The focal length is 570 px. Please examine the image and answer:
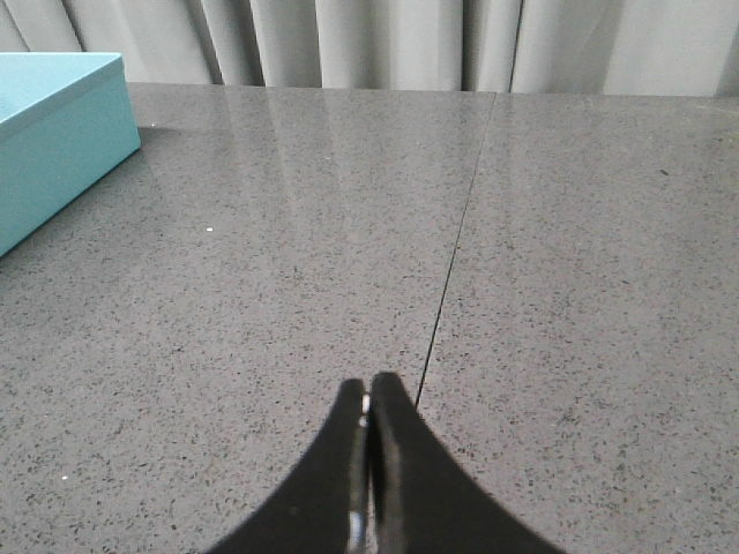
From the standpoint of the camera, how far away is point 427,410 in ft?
1.068

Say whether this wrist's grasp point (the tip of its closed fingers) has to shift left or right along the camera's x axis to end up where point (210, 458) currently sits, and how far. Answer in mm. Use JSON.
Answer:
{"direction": "left", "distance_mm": 87}

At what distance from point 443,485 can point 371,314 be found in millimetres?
321

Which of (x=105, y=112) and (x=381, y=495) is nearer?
(x=381, y=495)

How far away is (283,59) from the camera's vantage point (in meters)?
0.778

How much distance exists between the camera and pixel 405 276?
16.78 inches

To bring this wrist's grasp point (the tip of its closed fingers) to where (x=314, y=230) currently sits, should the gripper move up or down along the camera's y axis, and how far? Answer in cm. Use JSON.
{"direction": "up", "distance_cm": 6.1}

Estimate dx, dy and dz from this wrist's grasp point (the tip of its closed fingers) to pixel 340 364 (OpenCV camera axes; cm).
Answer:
(-1.9, 3.2, 24.3)

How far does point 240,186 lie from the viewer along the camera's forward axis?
0.560 m

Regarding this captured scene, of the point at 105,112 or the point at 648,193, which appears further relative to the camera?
the point at 105,112

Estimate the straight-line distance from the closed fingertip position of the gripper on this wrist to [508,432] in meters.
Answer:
0.215

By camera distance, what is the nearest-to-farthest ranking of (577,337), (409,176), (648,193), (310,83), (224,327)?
(577,337) → (224,327) → (648,193) → (409,176) → (310,83)

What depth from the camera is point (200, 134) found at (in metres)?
0.669

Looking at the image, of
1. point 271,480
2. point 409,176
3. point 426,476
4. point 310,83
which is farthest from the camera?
point 310,83

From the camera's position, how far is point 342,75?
75.3cm

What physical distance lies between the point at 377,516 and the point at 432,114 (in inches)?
24.19

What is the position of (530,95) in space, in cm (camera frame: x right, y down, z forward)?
(19.8, -20.2, 68.6)

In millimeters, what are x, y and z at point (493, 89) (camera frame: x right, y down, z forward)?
(157, -214, 703)

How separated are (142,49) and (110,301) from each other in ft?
1.717

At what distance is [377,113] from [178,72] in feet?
1.073

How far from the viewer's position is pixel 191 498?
0.962 ft

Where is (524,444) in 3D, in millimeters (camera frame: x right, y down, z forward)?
(84, 96, 303)

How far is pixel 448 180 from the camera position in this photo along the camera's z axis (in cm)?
53.7

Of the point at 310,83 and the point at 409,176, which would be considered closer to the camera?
the point at 409,176

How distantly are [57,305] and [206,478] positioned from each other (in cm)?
21.2

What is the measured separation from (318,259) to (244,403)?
146 millimetres

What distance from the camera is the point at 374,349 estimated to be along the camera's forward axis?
36.8cm
